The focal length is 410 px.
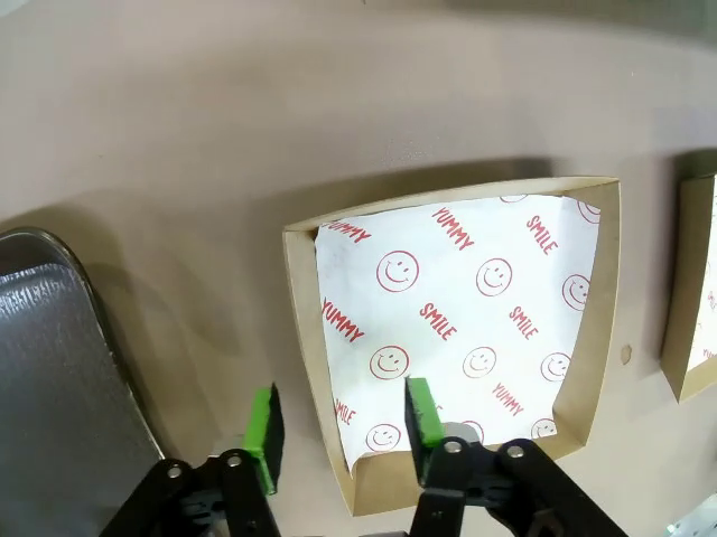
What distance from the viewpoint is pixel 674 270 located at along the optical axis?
193 mm

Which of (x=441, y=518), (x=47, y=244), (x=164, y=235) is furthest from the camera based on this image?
(x=164, y=235)

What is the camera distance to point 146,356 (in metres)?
0.17

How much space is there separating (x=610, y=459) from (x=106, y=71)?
38.3 cm

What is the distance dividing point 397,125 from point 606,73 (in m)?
0.11

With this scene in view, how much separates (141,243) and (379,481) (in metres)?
0.16

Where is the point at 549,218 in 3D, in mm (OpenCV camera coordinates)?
(88, -26, 166)

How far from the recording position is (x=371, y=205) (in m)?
0.14

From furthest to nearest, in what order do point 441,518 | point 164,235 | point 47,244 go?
1. point 164,235
2. point 47,244
3. point 441,518

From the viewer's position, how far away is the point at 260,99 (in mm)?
140

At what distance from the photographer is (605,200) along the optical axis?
0.14 metres

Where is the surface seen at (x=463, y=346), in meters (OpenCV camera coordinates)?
(0.052, 0.032, 0.183)

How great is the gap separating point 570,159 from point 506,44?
0.196 feet

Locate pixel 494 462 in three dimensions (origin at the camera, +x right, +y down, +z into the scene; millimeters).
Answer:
(38, 50, 96)

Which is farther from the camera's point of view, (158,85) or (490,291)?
(490,291)

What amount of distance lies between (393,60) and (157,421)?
19.6 cm

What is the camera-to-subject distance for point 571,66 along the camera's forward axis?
0.487 feet

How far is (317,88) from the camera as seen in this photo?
0.14 meters

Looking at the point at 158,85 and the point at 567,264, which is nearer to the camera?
the point at 158,85

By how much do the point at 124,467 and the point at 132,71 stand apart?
19.7cm

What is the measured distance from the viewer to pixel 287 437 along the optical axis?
7.51 inches

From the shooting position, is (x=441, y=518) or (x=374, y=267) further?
(x=374, y=267)

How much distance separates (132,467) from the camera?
18.3 cm
